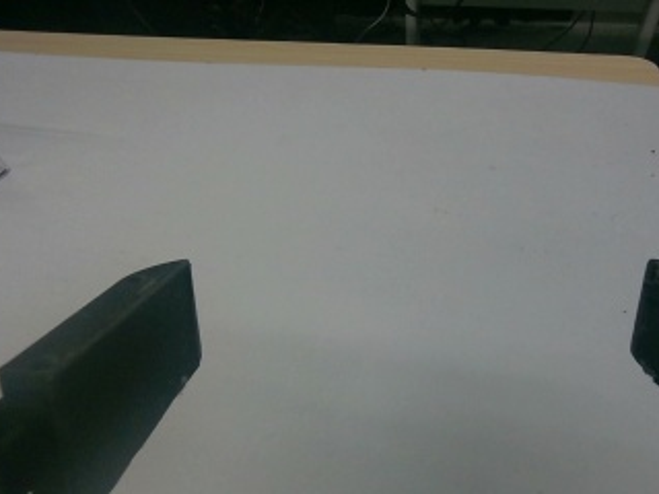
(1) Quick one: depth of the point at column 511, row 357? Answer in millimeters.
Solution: 185 mm
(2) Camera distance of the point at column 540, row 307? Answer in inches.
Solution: 8 in
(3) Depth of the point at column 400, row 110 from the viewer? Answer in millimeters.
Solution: 326 mm
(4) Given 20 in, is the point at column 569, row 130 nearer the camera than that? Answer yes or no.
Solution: yes
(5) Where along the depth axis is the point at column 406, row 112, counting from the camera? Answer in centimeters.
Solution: 32 cm
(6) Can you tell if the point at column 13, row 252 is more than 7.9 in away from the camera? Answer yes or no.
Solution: yes
